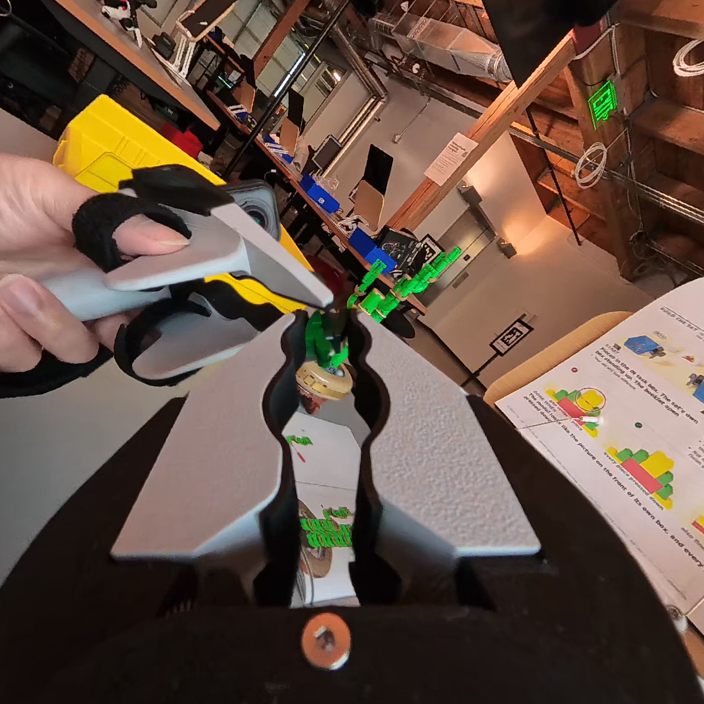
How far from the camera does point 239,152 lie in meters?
2.99

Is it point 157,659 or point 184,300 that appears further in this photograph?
point 184,300

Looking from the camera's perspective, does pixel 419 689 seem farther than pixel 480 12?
No

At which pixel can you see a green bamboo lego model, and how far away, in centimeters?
(416, 281), 43.3 centimeters

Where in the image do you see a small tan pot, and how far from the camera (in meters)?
(323, 382), 0.456 meters

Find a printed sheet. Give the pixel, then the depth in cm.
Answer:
(672, 471), 43.0 cm

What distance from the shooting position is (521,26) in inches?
118.78

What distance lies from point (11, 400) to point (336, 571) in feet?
0.78

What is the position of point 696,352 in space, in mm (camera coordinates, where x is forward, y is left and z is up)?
(480, -376, 0)

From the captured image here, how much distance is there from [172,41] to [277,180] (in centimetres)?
150.3

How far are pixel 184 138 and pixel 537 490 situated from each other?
485.7 centimetres

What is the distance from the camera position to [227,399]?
9.3 centimetres

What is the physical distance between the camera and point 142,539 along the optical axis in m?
0.06

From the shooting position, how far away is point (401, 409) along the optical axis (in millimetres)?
92

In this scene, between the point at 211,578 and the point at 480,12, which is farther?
the point at 480,12

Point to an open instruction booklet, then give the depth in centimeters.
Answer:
(320, 536), 32.2 centimeters

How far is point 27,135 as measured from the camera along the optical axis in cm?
49.4

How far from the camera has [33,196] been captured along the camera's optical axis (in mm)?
153

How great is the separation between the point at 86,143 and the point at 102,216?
44.9 centimetres

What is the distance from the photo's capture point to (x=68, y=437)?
0.778 feet

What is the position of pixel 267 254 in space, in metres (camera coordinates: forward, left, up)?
(0.145, 0.030, 0.034)
